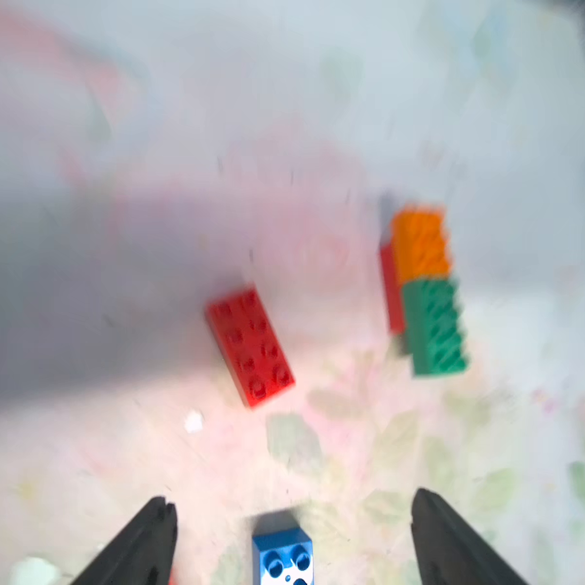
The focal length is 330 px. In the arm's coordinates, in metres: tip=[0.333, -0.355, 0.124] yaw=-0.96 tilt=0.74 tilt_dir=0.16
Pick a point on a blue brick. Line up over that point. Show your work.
Blue brick: pixel (282, 551)
Where the gripper would land: (226, 437)
Offset right in the picture ~ 0.031 m
Offset up in the picture ~ -0.056 m
Picture right, in the arm's axes = (cos(yaw), sin(yaw)) = (cos(-0.96), sin(-0.96)) = (0.574, -0.819)
Picture up, in the arm's axes = (-sin(yaw), cos(yaw)) = (0.819, 0.574)
Move = offset right * picture right + offset up * picture up = 0.031 * (0.574, -0.819) + (-0.056) * (0.819, 0.574) = (-0.028, -0.058) m
New position = tip + move = (0.333, -0.355) + (-0.028, -0.058) = (0.305, -0.413) m
Length of the move = sqrt((-0.028)**2 + (-0.058)**2) = 0.064 m
Lined up before the move (within 0.02 m)? 0.064 >= 0.02, so no
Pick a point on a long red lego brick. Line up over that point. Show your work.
Long red lego brick: pixel (237, 318)
Where the gripper would land: (226, 437)
Offset right in the picture ~ 0.000 m
Offset up in the picture ~ 0.063 m
Picture right, in the arm's axes = (cos(yaw), sin(yaw)) = (cos(-0.96), sin(-0.96)) = (0.574, -0.819)
Picture up, in the arm's axes = (-sin(yaw), cos(yaw)) = (0.819, 0.574)
Move = offset right * picture right + offset up * picture up = 0.000 * (0.574, -0.819) + 0.063 * (0.819, 0.574) = (0.052, 0.036) m
New position = tip + move = (0.333, -0.355) + (0.052, 0.036) = (0.385, -0.319) m
Length of the move = sqrt(0.052**2 + 0.036**2) = 0.063 m
Lined up before the move (within 0.02 m)? 0.063 >= 0.02, so no
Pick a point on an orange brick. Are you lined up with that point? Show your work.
Orange brick: pixel (419, 242)
Where the gripper would land: (226, 437)
Offset right in the picture ~ 0.110 m
Offset up in the picture ~ 0.111 m
Picture right, in the arm's axes = (cos(yaw), sin(yaw)) = (cos(-0.96), sin(-0.96)) = (0.574, -0.819)
Picture up, in the arm's axes = (-sin(yaw), cos(yaw)) = (0.819, 0.574)
Move = offset right * picture right + offset up * picture up = 0.110 * (0.574, -0.819) + 0.111 * (0.819, 0.574) = (0.154, -0.026) m
New position = tip + move = (0.333, -0.355) + (0.154, -0.026) = (0.487, -0.381) m
Length of the move = sqrt(0.154**2 + (-0.026)**2) = 0.156 m
Lined up (within 0.02 m)? 0.156 >= 0.02, so no
